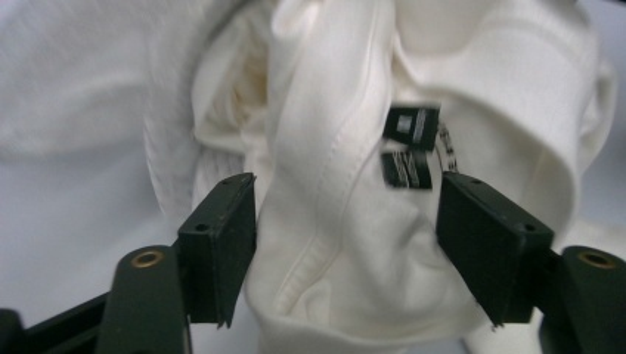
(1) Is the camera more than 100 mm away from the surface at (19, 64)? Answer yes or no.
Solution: Yes.
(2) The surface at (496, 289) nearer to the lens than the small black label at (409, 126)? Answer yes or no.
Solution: Yes.
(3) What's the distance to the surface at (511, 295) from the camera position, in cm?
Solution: Maybe 7 cm.
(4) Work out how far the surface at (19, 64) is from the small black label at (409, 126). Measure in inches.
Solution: Roughly 10 in in a straight line.
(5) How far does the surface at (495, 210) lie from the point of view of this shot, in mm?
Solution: 72 mm or so.
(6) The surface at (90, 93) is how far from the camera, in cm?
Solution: That's 20 cm.
